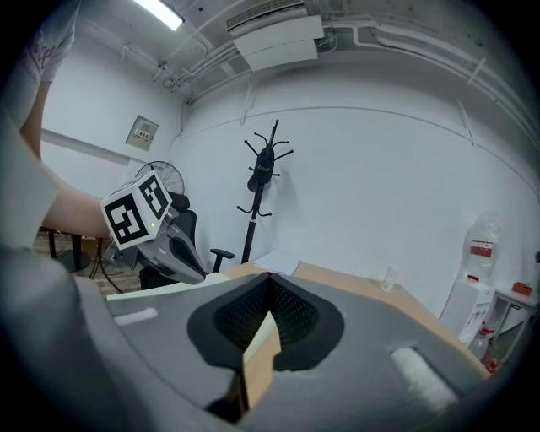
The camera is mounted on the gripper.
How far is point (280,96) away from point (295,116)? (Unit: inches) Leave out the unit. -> 16.3
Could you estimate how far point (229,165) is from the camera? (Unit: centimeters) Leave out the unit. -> 128.5
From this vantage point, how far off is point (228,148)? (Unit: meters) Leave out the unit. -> 1.333
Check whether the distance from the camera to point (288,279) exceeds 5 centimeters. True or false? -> true
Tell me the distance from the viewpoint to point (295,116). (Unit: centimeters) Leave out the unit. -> 103.2
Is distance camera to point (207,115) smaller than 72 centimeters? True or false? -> false
